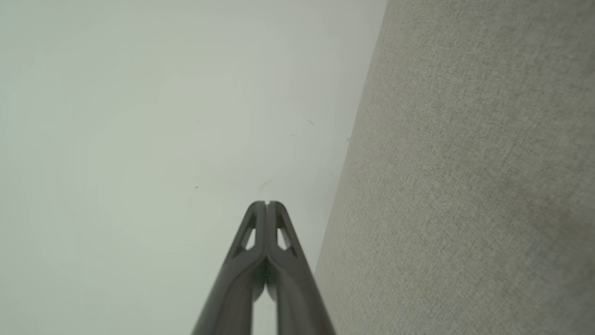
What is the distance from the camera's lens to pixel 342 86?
634 mm

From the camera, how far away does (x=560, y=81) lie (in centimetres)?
13.4

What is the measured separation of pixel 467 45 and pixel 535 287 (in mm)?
139

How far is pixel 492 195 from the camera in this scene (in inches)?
6.27

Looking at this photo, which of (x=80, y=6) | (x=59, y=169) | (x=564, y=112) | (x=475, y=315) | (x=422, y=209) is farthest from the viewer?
(x=59, y=169)

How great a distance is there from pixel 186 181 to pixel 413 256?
57.2cm

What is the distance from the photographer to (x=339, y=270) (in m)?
0.368

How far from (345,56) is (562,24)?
0.500 meters

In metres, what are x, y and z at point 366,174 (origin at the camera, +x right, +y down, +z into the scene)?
(0.071, 0.008, 0.328)

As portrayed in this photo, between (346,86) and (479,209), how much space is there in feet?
1.651

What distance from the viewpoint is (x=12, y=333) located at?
2.445 ft

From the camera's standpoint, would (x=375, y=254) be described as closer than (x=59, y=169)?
Yes

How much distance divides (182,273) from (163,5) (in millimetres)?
626

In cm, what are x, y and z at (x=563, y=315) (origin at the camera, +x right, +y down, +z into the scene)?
(10.3, 5.7, 11.7)

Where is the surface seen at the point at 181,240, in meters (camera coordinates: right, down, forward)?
(-0.296, 0.184, 0.735)

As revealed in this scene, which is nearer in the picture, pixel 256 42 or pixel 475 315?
pixel 475 315

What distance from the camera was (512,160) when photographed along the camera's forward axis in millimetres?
151

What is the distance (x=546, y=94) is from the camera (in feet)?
0.455

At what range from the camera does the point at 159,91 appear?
0.595 meters

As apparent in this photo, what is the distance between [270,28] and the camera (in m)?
0.579

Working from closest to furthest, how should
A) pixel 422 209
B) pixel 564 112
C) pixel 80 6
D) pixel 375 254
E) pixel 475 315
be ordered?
pixel 564 112, pixel 475 315, pixel 422 209, pixel 375 254, pixel 80 6

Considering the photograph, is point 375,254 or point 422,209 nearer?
point 422,209

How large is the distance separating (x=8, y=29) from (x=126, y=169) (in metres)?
0.329
